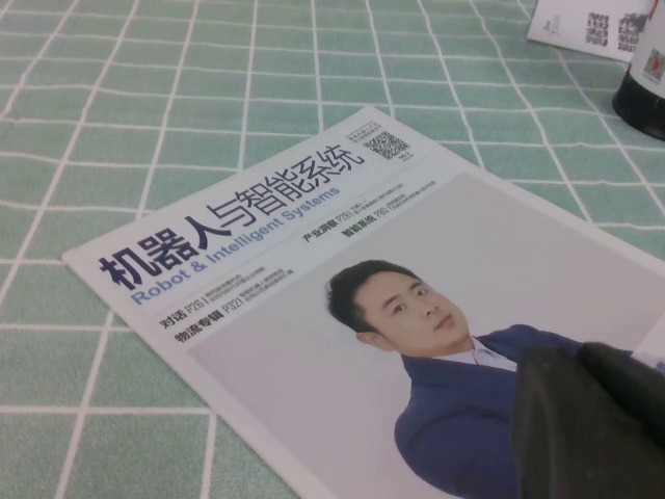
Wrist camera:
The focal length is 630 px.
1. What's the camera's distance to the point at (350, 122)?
41 centimetres
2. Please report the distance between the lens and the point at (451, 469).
23 centimetres
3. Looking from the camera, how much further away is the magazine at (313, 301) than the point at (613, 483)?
22 centimetres
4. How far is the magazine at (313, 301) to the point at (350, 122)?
16 centimetres
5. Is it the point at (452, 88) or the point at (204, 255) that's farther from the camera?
The point at (452, 88)
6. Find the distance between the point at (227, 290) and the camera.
29 centimetres
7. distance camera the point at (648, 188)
38 centimetres
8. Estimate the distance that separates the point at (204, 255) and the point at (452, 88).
24 centimetres
